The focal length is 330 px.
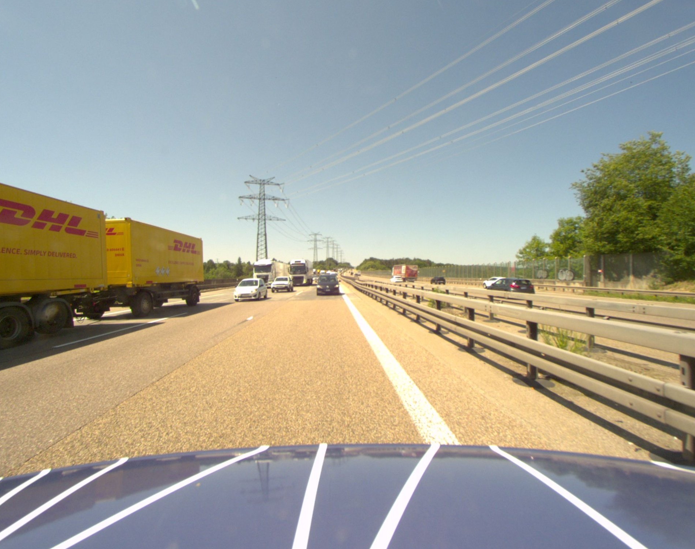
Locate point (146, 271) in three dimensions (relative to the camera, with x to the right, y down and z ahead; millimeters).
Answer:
(-8561, -143, 13355)

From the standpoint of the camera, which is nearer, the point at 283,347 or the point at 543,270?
the point at 283,347

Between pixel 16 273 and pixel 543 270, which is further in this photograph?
pixel 543 270

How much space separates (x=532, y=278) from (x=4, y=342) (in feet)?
153

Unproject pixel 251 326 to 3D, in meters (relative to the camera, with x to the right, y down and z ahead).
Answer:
(-3.31, 1.76, 10.92)

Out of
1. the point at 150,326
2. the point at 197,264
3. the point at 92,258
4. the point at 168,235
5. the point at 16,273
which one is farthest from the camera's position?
the point at 197,264

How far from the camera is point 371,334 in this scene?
918 cm

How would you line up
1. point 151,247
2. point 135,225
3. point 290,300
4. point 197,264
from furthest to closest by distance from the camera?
point 290,300, point 197,264, point 151,247, point 135,225

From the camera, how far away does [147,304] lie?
1358cm

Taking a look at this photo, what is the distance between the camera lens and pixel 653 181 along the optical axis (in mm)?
31895

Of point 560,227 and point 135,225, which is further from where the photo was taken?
point 560,227

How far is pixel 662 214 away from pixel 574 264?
32.7 feet

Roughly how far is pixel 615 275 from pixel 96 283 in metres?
40.0

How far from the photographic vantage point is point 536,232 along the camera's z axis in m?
48.2

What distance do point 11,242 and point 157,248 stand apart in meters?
6.88

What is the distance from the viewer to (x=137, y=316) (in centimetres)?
1303

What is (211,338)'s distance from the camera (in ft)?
29.3

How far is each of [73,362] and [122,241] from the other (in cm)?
719

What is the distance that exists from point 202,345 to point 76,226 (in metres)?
6.02

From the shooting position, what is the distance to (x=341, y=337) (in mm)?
8853

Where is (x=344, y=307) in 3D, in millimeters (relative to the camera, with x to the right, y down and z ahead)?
(-287, 1661, 16365)

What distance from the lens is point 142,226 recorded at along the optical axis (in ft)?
43.3

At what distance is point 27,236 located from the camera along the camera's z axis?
7.93 metres
